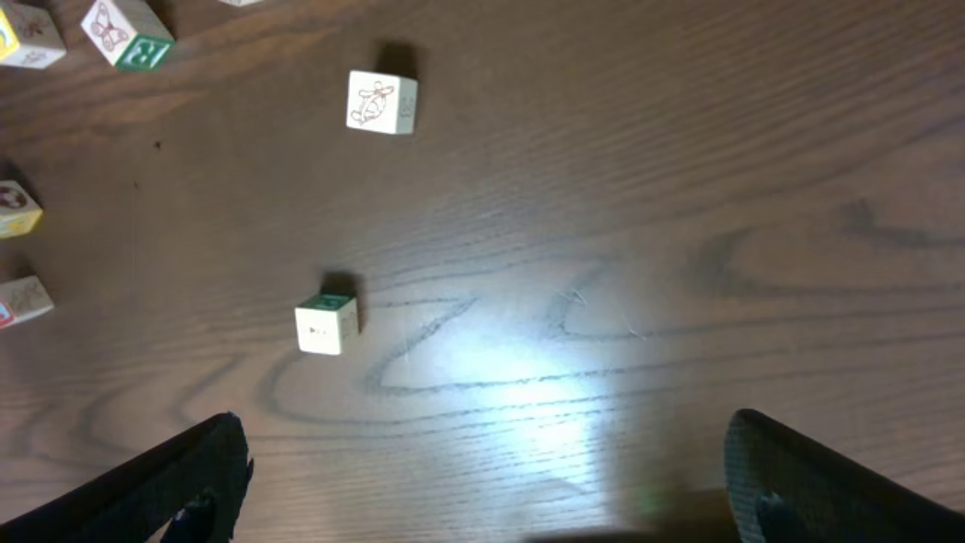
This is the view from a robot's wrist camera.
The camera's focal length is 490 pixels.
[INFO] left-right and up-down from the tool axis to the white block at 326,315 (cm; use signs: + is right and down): -9.7, 8.5
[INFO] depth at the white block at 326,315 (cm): 31.0
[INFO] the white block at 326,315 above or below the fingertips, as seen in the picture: above
